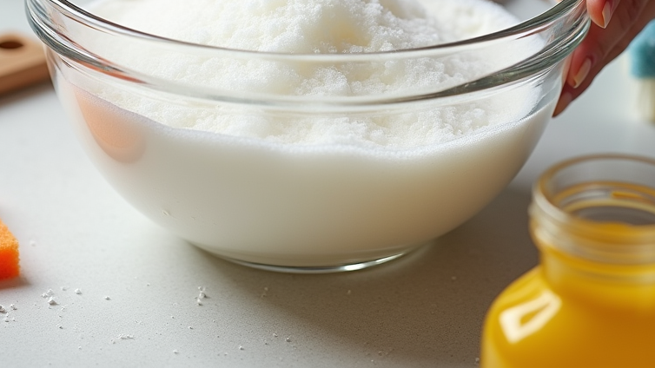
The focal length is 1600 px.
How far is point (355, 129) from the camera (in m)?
0.567
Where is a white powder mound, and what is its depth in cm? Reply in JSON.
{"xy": [312, 23], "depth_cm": 59.2}
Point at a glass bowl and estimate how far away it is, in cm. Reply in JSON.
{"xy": [296, 138], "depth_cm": 56.3}
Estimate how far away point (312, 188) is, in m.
0.561
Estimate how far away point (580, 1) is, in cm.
60.4
